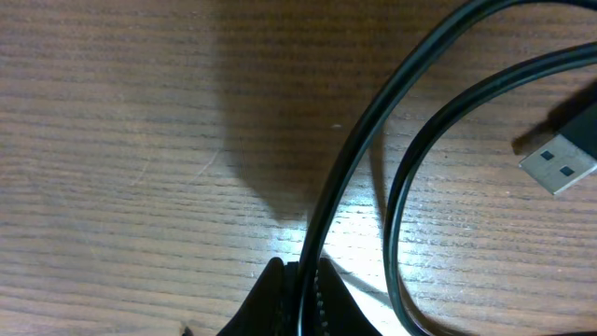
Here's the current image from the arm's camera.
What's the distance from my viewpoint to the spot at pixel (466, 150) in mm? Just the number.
92
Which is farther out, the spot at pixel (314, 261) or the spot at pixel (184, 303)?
spot at pixel (184, 303)
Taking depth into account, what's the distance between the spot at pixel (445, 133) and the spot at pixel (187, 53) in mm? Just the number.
79
